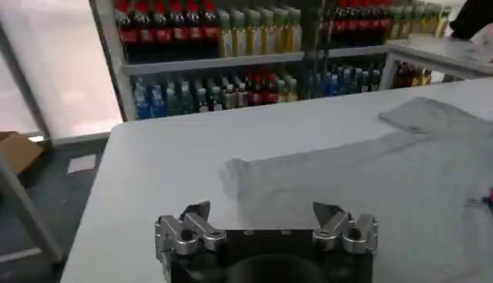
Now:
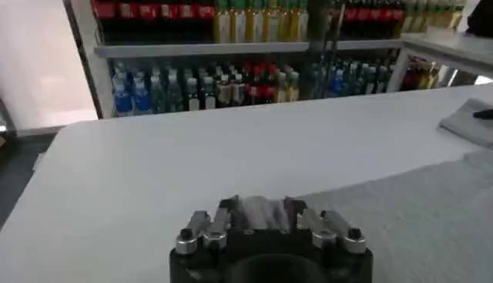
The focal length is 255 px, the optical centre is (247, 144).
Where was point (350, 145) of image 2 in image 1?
[307, 132]
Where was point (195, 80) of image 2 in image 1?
[204, 90]
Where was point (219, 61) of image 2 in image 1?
[224, 73]
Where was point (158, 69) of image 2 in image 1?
[172, 82]
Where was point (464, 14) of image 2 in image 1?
[450, 19]
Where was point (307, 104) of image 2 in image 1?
[284, 105]
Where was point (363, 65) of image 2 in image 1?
[356, 70]
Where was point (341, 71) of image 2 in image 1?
[336, 76]
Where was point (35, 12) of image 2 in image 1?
[69, 39]
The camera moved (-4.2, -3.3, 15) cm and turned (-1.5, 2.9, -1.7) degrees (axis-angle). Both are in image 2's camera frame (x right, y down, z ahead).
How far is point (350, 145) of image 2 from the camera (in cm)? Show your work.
In image 1: (307, 132)
Lens distortion: small
Corrected for the turn = (307, 132) rotated by (1.5, -2.9, 1.7) degrees = (294, 127)
Disparity in x = 294 - 350 = -56 px
Pixels from centre = 294 - 247 = 47 px
Depth = (focal length * move right - pixels from centre * move ahead) / disparity = (255 * (-4.2) - 47 * 15) / (-56) = (-1071 - 705) / (-56) = -1776 / (-56) = 31.7 cm
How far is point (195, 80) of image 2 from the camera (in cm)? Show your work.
In image 1: (204, 90)
Lens distortion: small
Corrected for the turn = (204, 90) rotated by (1.5, -2.9, 1.7) degrees = (192, 81)
Disparity in x = 192 - 195 = -3 px, too small to triangulate
Estimated depth ≈ 110.6 cm
